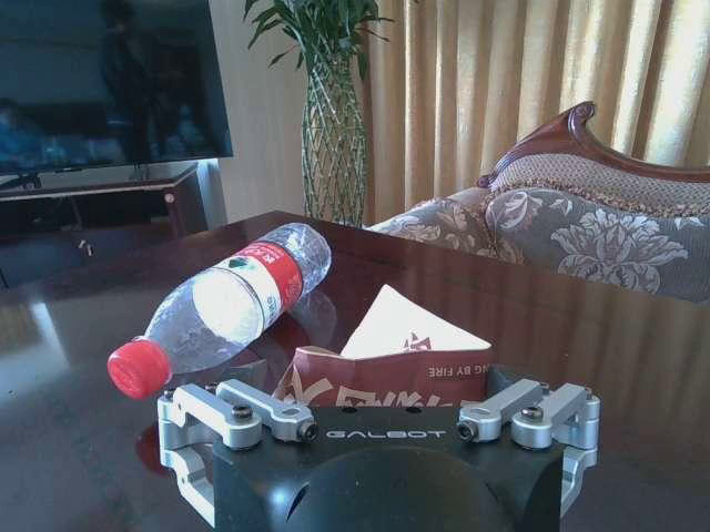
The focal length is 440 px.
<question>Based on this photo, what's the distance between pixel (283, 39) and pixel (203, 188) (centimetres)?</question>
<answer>101.0 centimetres</answer>
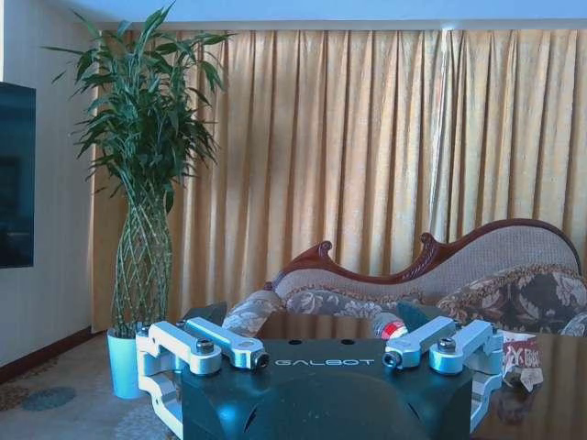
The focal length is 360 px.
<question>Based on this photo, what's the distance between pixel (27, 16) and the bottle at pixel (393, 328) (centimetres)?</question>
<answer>266.5 centimetres</answer>
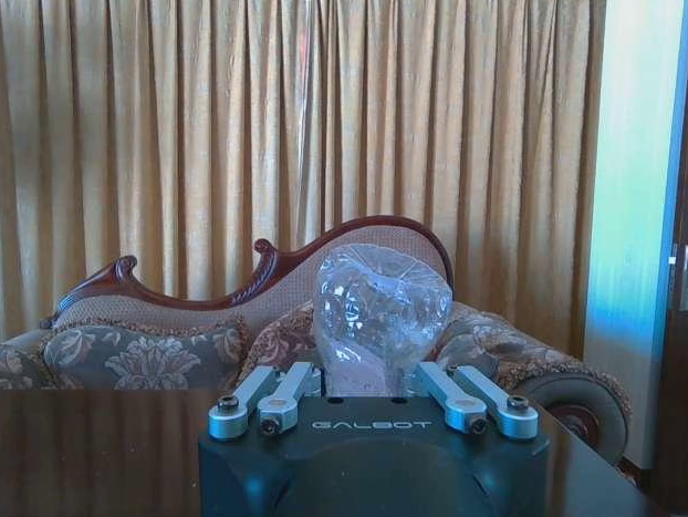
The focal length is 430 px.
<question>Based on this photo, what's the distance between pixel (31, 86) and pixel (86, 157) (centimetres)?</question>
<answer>42.8 centimetres</answer>
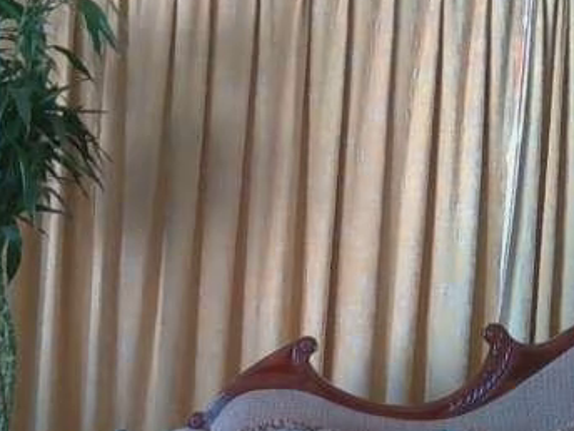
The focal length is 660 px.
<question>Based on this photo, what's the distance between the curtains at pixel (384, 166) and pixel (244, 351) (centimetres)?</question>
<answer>88.7 centimetres</answer>
